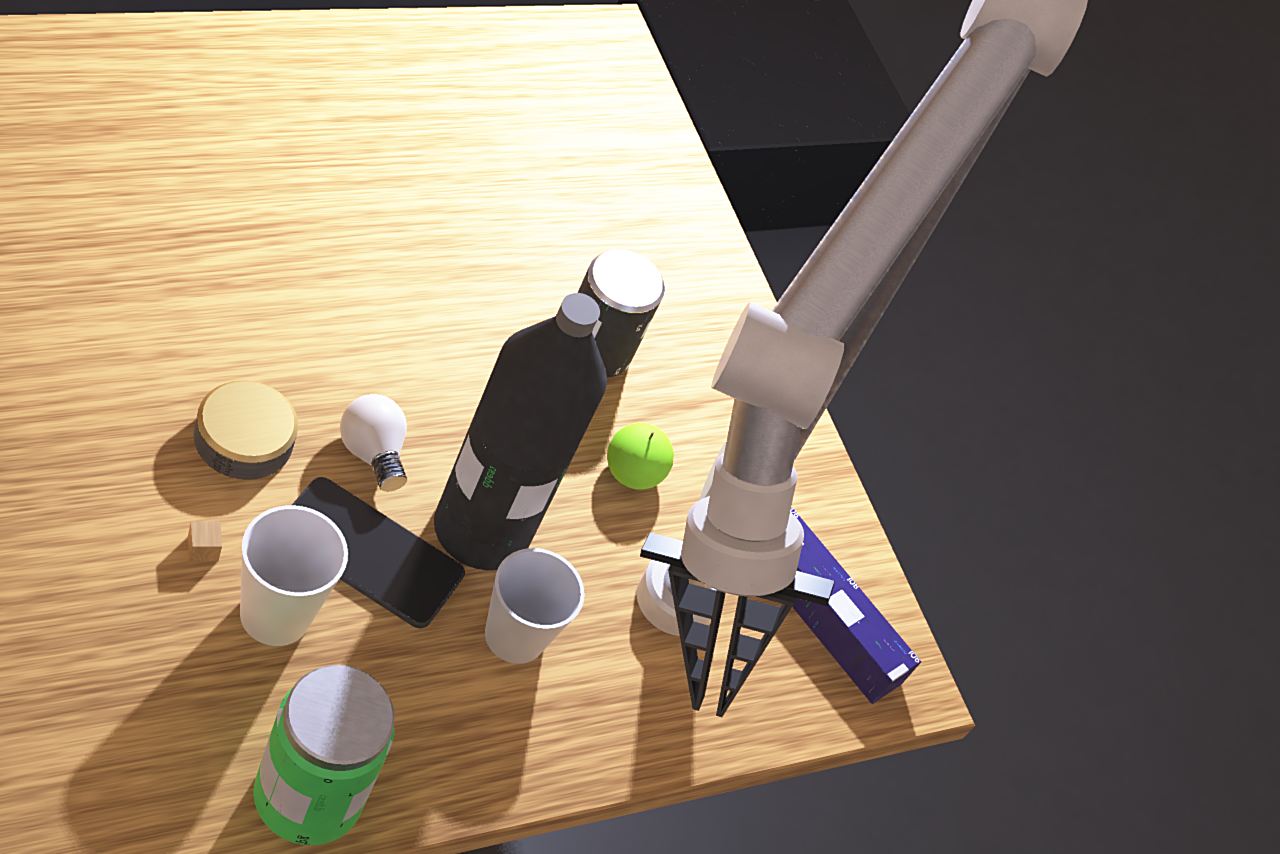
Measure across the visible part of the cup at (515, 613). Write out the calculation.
Physical span ~ 9.5 cm
Endpoints: (487, 643), (566, 560)
Span in pixels = sqrt((566 - 487)**2 + (643 - 560)**2) = 115 px
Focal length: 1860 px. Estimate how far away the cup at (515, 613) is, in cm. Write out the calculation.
Distance from the camera = focal length * physical span / span in pixels = 1860 * 9.5 / 115 = 153.7 cm
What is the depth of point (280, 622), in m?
1.466
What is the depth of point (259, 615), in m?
1.466
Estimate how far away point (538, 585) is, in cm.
156.8
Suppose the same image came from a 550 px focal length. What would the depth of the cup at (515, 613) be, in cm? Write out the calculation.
Distance from the camera = focal length * physical span / span in pixels = 550 * 9.5 / 115 = 45.4 cm
